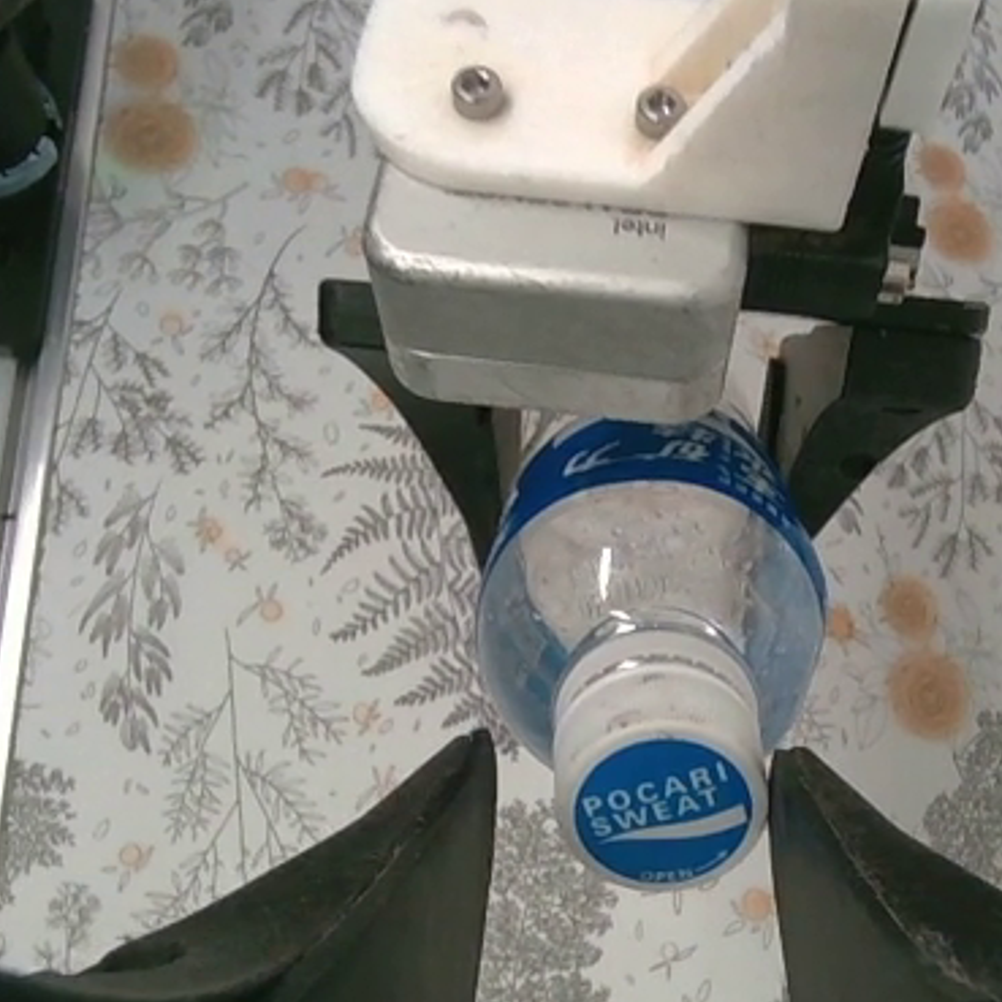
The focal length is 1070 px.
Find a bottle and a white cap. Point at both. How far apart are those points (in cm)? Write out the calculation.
Bottle: at (653, 587), depth ~ 16.8 cm
White cap: at (658, 750), depth ~ 14.1 cm
Gap in the image plane ~ 2.3 cm
Depth gap = 16.8 - 14.1 = 2.7 cm
Total distance = sqrt(gap in the image plane**2 + depth gap**2) = sqrt(2.3**2 + 2.7**2) = 3.5 cm
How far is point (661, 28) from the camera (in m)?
0.119
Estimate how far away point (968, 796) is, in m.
0.482
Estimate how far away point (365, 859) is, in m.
0.100
